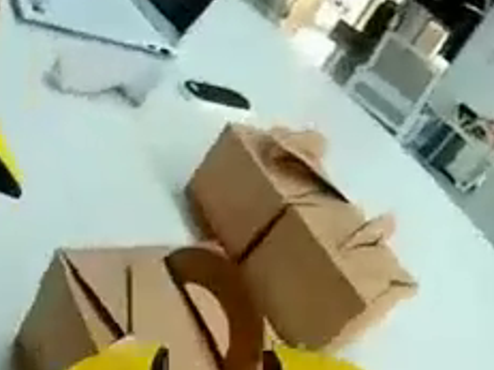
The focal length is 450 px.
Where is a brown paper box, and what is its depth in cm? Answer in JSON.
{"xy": [257, 172], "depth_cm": 35.7}
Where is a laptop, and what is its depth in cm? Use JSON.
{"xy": [140, 1], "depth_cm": 75.2}
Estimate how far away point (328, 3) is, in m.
4.988
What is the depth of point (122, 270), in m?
0.191
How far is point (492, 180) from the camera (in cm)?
270.2
